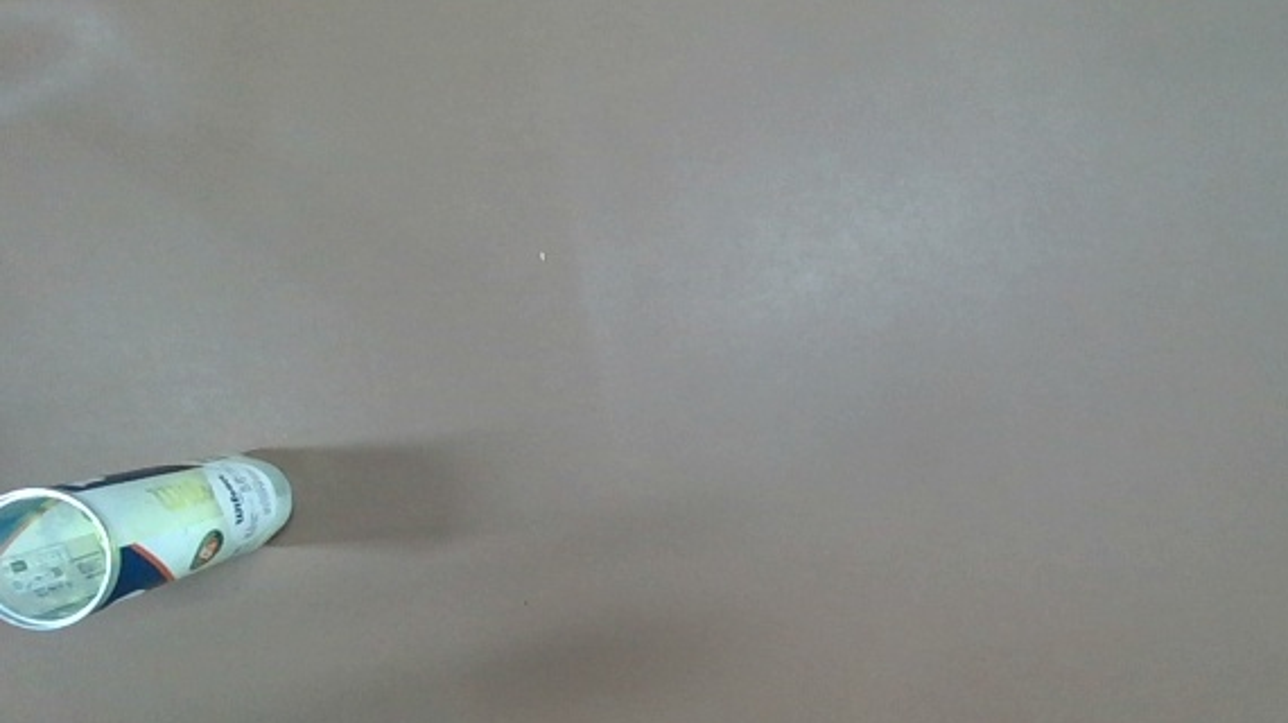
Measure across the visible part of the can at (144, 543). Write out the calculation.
Physical size: about 6.8 cm
Edges: (134, 473), (151, 587)
Size in pixels = sqrt((151 - 134)^2 + (587 - 473)^2) = 115 px
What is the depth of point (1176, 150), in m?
0.64
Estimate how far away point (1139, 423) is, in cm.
65.8
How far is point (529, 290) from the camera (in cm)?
64.1
